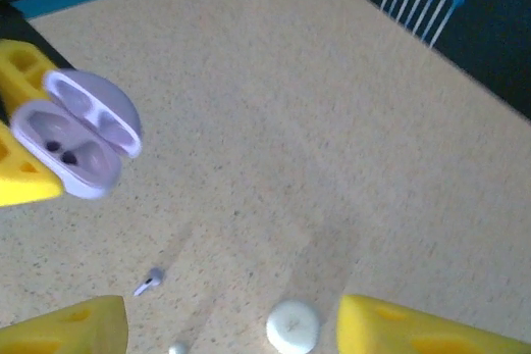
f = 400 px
[request] Do you know how wide the lid near <94, 100> is?
[reply] 2.0 centimetres
[request] Teleop here, how wide is the charging case so I can set the jaws?
[reply] 4.2 centimetres
[request] In three-dimensional space, how far apart are the lid near <94, 100> and the charging case near <77, 132>?
[reply] 1.6 centimetres
